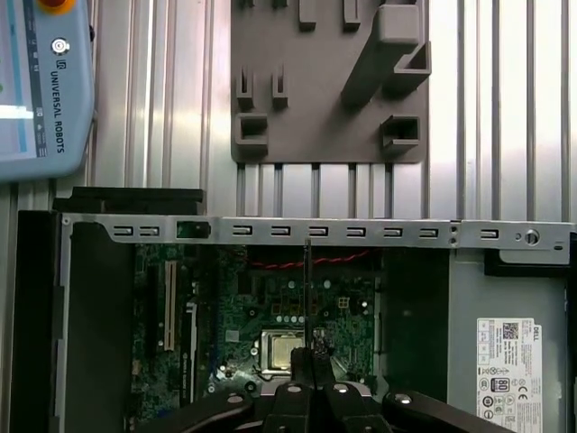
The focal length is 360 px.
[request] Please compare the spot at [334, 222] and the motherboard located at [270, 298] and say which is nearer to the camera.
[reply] The spot at [334, 222].
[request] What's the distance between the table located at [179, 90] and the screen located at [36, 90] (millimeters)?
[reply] About 134 mm.
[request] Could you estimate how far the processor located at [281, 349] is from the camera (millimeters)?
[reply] About 355 mm.
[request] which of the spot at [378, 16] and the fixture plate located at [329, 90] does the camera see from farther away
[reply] The fixture plate located at [329, 90].
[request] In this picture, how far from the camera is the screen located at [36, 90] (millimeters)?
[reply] About 341 mm.
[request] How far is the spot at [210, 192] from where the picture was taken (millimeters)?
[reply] About 375 mm.
